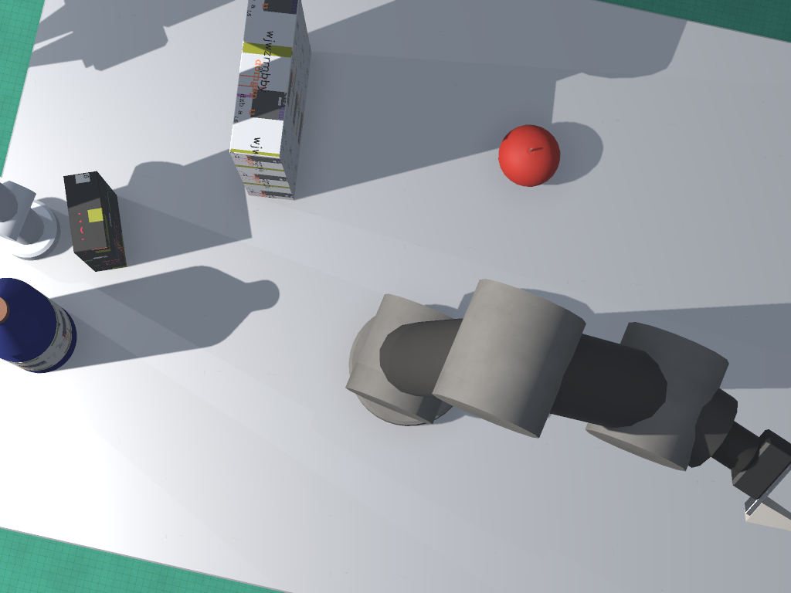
camera to the box at (94,221) distance pls
I need it in feet. Just the number.
8.4
I want to know how far the point at (776,144) is from the camera. I need it in feet. Just the number.
9.0
In three-dimensional space, how far apart are the point at (42,237) and the point at (373,411) in feet? Just the number.
1.5
Depth to the point at (373,411), please. I need it in feet. Just the number.
8.7
How much distance separates the camera from the point at (42,237) in feet? Just the number.
8.8
From this vantage point, how far off is the point at (161,396) in feet? Just the number.
8.9
The point at (29,235) is how far from the camera in feet? Just the number.
8.7
At what distance from the camera does the point at (20,167) appear in feet? Just the number.
9.0
